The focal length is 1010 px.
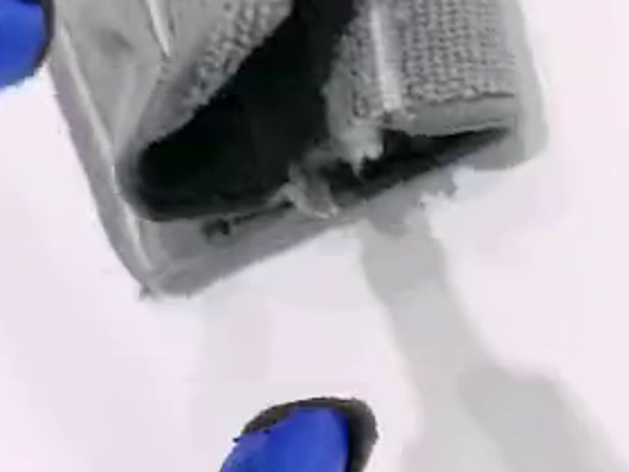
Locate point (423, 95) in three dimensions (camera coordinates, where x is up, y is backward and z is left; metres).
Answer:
(0.022, -0.161, -0.017)

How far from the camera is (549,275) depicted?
166 millimetres

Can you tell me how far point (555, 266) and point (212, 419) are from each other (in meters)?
0.080

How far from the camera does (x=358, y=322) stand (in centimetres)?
18.6

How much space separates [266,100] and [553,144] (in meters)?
0.051

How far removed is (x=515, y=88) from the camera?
0.541ft

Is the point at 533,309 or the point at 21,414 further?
the point at 21,414

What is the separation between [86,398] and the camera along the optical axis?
224 mm

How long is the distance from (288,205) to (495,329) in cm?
4.5

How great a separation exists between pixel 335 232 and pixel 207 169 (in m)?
0.026

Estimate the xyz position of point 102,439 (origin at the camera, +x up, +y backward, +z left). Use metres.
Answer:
(-0.044, -0.223, 0.046)

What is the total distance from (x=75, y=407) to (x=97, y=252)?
36mm

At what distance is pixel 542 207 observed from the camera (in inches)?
6.53

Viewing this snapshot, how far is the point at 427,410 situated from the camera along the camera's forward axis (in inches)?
7.08

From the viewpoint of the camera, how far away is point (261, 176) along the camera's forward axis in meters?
0.182

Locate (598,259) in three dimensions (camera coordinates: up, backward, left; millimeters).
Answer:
(-4, -161, -46)

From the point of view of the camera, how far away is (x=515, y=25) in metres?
0.165

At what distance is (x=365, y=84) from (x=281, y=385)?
0.207 ft

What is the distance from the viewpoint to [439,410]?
17.9cm
